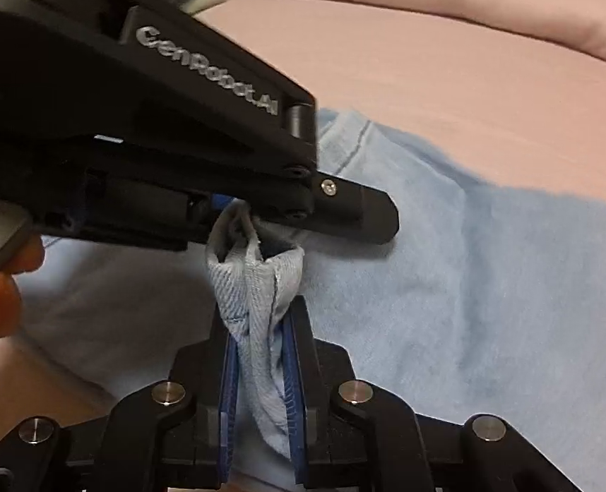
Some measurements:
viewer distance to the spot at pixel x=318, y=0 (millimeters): 464
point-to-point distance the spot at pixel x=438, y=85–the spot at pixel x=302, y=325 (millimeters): 284
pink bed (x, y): x=582, y=109
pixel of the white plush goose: Not in view
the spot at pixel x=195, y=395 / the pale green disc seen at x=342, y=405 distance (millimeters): No pale green disc visible
